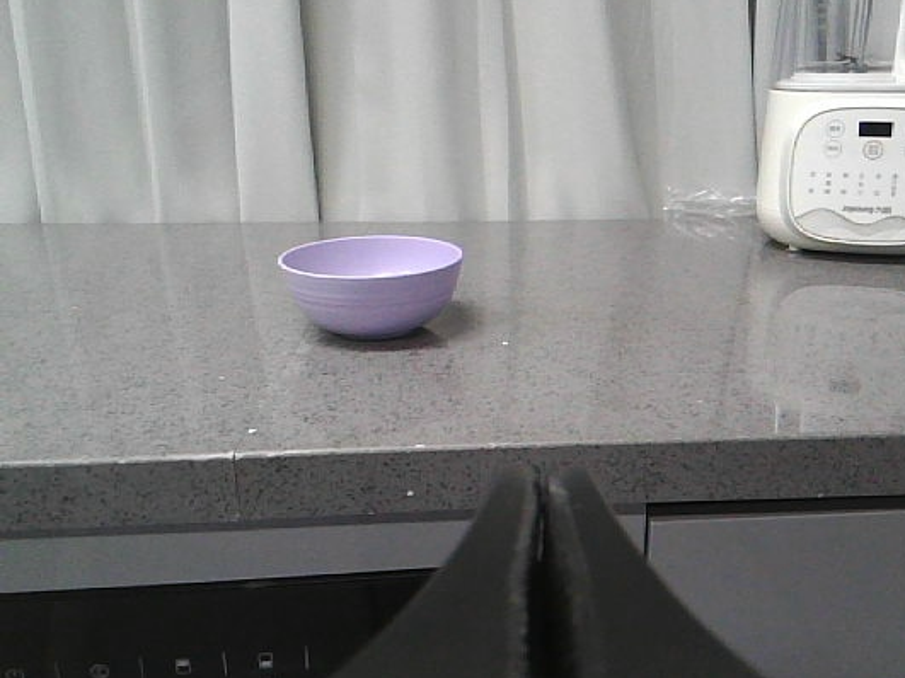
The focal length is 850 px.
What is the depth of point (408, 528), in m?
0.488
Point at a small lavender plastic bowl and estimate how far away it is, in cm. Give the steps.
Location: (372, 287)
Opposite edges: (288, 287), (454, 287)
Span in pixels = 454 - 288 = 166 px
Physical span ≈ 11.5 cm
Depth = focal length * physical span / span in pixels = 850 * 11.5 / 166 = 58.9 cm
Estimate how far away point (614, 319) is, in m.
0.680
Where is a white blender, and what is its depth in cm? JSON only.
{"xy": [873, 97], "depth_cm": 81.1}
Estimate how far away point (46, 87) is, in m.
0.979
